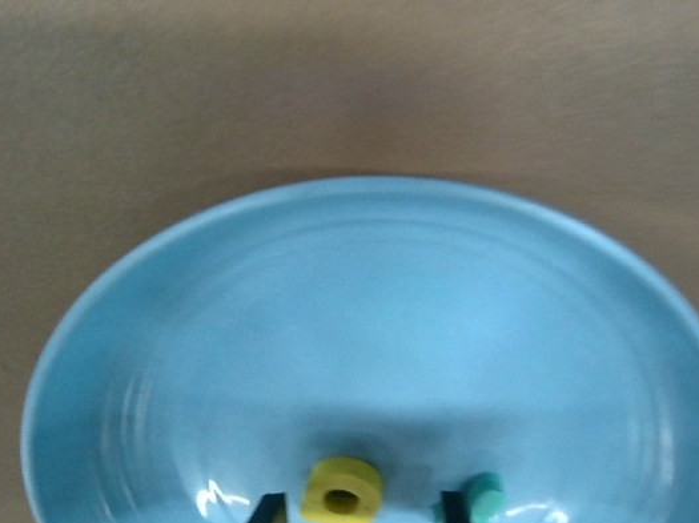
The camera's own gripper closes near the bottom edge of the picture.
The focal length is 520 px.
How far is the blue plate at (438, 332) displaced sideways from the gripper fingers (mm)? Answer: Should be 22 mm right.
